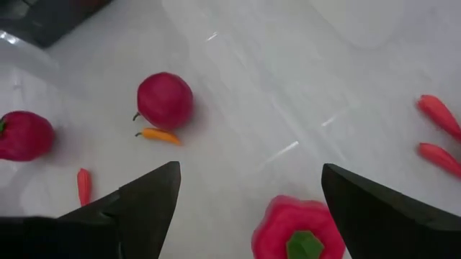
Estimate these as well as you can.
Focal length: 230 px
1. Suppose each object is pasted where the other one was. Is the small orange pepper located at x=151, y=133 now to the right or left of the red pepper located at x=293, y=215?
right
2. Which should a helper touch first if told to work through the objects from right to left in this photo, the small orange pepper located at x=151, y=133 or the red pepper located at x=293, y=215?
the red pepper
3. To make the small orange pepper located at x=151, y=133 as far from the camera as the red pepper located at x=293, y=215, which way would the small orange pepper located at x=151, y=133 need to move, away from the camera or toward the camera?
toward the camera
